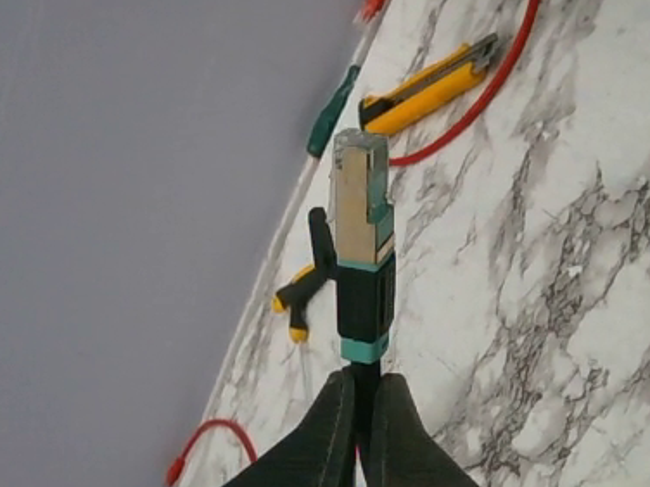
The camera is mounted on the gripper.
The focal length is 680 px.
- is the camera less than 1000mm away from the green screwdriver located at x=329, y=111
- yes
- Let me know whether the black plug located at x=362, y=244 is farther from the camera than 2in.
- yes
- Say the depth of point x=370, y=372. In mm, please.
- 137mm
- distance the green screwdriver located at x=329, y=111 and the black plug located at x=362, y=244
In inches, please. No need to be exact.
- 19in
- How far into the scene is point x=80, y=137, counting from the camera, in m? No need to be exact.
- 0.56m
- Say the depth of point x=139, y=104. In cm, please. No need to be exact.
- 57cm
